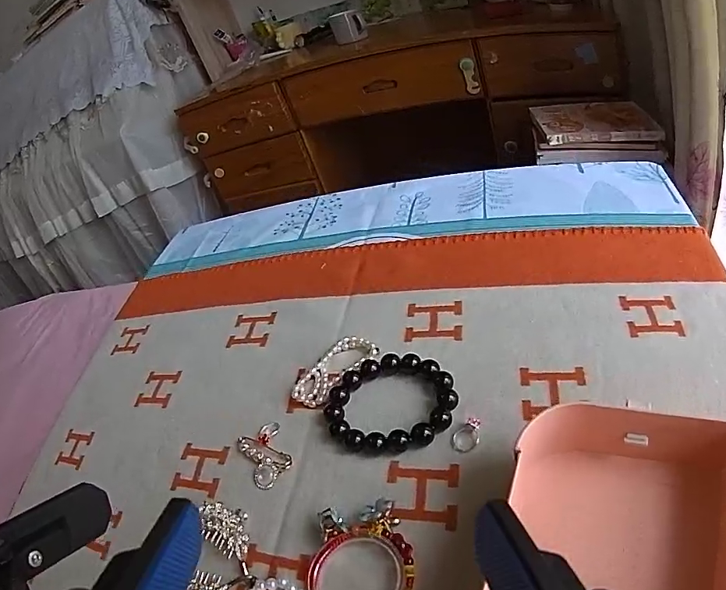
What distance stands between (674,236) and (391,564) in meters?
0.372

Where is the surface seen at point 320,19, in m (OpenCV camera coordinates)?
(-0.134, -0.981, 1.481)

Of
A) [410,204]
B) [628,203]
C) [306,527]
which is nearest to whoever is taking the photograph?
[306,527]

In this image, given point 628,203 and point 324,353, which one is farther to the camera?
point 628,203

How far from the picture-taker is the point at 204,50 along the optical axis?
1.387 meters

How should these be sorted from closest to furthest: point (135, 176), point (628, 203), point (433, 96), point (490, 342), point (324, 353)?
point (490, 342)
point (324, 353)
point (628, 203)
point (433, 96)
point (135, 176)

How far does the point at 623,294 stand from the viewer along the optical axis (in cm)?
34.2

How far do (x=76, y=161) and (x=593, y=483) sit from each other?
163.2 cm

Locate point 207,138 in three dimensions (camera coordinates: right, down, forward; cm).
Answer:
(-44.4, -47.3, 130.1)

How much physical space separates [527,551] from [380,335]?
0.306m

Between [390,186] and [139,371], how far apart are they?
36.6cm

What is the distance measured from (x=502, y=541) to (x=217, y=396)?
1.115 feet

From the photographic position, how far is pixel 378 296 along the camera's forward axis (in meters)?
0.425

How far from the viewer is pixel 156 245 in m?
1.494

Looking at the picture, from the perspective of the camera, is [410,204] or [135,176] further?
[135,176]

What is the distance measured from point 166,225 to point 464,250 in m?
1.210

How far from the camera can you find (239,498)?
303 mm

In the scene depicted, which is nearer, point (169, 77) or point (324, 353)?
point (324, 353)

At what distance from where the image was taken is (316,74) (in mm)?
1126

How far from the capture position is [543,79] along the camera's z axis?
0.987 meters

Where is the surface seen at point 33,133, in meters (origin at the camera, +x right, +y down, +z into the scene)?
(-1.176, -0.658, 1.383)

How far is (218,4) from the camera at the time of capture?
4.637 ft

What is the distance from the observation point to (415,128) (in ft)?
4.299
